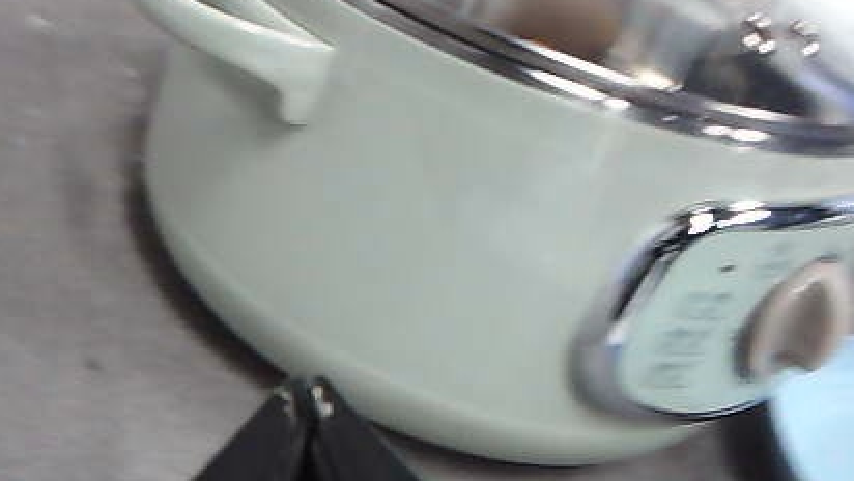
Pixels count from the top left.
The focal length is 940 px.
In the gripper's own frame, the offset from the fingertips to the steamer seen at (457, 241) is 1.6in to the right, 0.8in down and 4.5in forward.
